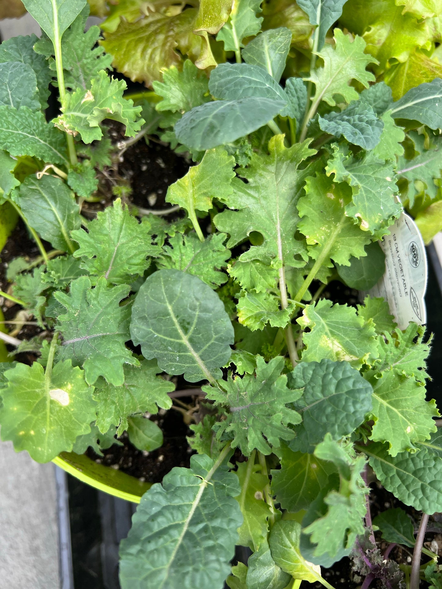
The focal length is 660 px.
depth of the pale green leaf at (269, 204)
(A) 36.7 cm
(B) 75.3 cm
=> A
Looking at the green stem at (62, 85), how wide is it? (in cm)
=> 0.3 cm
To pick up the smooth oval leaf at (182, 325), how wide is it across?
(A) 9.6 cm
(B) 4.5 cm
(C) 20.4 cm
(D) 2.1 cm
=> B
